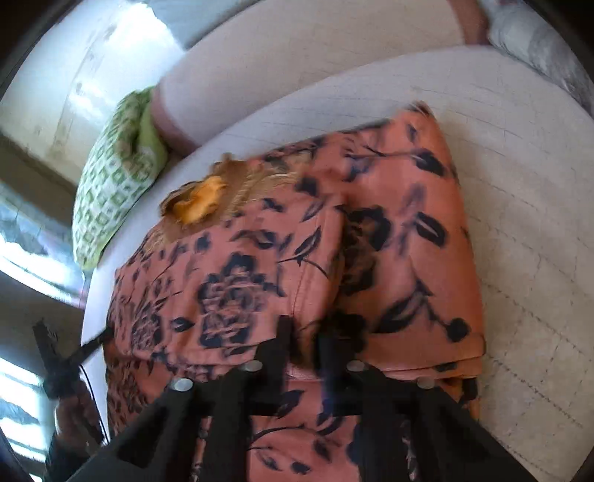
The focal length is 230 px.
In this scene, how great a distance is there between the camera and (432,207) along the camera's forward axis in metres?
0.126

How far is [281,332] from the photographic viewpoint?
0.111 metres

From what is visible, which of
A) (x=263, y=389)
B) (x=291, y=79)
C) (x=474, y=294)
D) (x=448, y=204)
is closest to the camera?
(x=263, y=389)

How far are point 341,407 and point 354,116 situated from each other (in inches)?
12.11

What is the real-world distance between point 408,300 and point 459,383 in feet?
0.196

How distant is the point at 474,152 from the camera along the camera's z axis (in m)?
0.159

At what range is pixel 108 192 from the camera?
0.435 metres

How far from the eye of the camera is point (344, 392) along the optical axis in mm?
70

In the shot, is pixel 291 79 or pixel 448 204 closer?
pixel 448 204

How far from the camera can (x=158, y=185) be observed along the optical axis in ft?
1.703

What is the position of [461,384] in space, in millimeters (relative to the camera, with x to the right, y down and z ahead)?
(92, 78, 83)

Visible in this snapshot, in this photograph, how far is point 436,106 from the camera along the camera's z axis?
0.208 m

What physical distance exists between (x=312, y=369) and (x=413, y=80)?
0.383 m

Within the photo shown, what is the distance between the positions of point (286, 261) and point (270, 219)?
45 millimetres

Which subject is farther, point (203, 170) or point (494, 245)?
point (203, 170)

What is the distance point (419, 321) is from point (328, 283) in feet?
0.184

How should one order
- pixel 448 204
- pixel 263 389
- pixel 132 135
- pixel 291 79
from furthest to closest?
pixel 132 135
pixel 291 79
pixel 448 204
pixel 263 389

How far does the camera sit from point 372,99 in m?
0.268

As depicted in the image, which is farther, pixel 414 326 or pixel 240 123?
pixel 240 123

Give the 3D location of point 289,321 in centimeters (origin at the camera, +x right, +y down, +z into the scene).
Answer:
(-0.4, 4.4, 12.1)

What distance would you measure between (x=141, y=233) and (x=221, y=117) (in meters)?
0.313

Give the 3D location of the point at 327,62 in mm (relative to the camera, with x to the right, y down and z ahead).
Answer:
(53, -323, 319)

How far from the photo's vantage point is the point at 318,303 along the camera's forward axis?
121 mm
